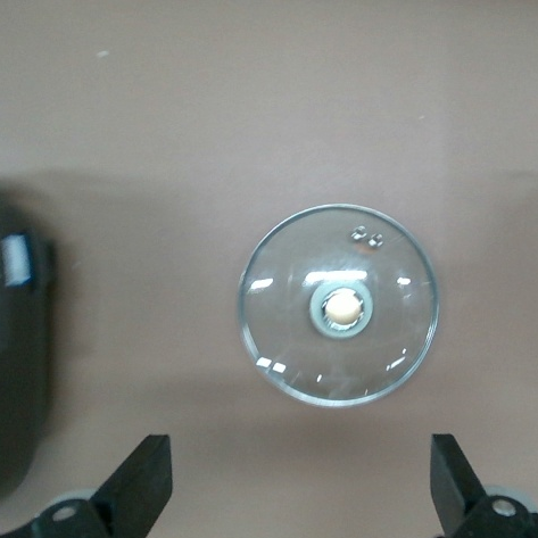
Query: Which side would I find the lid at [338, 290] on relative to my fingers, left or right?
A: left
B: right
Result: B: right
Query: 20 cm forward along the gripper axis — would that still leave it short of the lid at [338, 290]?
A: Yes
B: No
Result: A: Yes
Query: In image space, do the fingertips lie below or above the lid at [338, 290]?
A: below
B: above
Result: A: below
